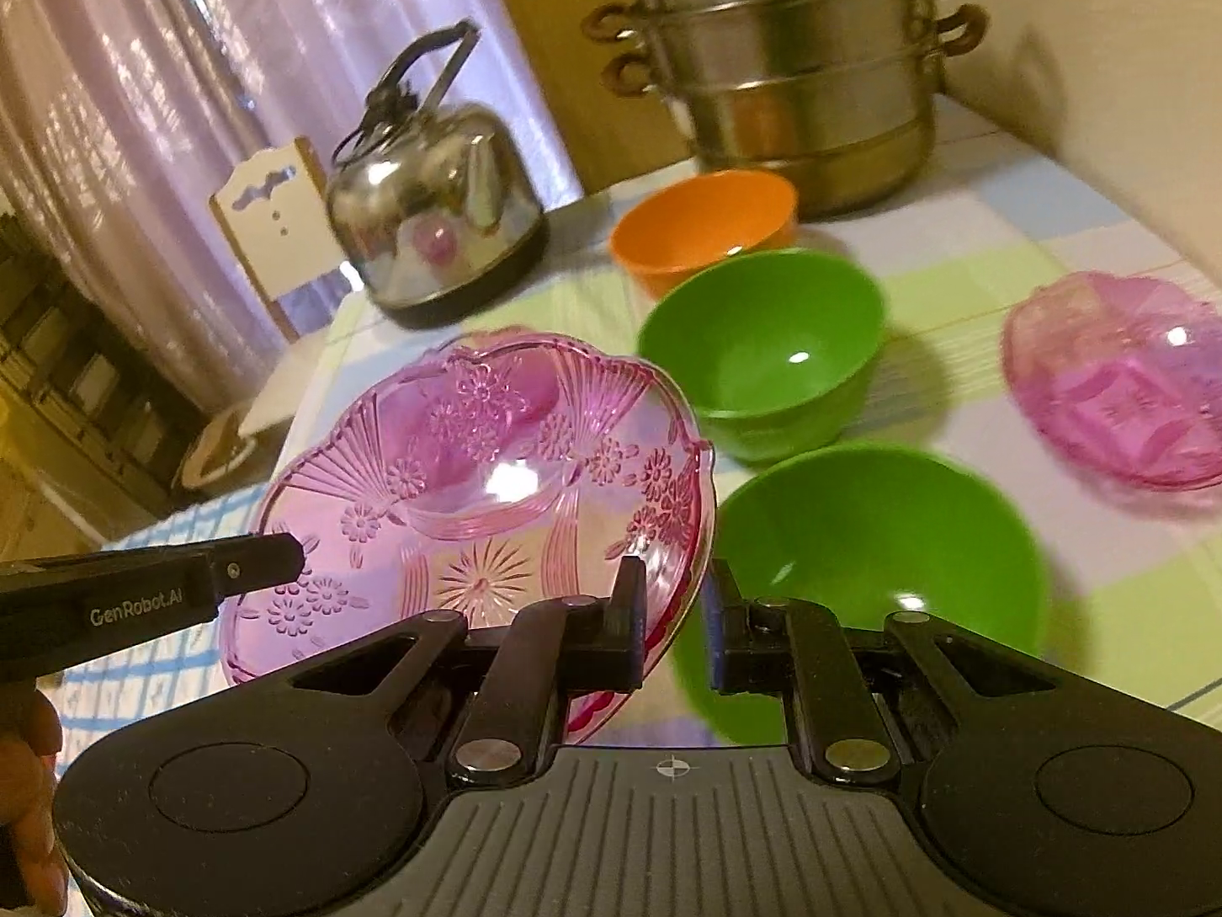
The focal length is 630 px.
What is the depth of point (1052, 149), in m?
0.536
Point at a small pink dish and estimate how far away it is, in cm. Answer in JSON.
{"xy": [1137, 380], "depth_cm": 31.7}
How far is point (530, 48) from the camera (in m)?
0.627
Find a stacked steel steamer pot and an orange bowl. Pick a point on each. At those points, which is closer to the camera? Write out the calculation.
Stacked steel steamer pot: at (792, 68), depth ≈ 45.3 cm
Orange bowl: at (708, 228), depth ≈ 52.6 cm
Depths: 45.3 < 52.6
Answer: stacked steel steamer pot
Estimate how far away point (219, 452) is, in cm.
167.2
